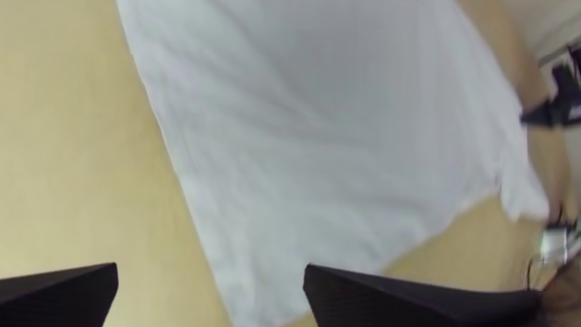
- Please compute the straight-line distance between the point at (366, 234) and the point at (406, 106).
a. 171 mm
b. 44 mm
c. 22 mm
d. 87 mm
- a
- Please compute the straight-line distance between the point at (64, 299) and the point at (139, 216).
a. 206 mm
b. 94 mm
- a
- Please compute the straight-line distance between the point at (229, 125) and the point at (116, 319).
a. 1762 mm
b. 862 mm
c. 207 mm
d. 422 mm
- c
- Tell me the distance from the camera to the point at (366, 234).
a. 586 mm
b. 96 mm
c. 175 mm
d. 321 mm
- d
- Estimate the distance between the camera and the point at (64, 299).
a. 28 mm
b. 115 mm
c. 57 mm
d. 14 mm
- c
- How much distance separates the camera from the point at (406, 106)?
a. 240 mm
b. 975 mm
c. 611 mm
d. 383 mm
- d
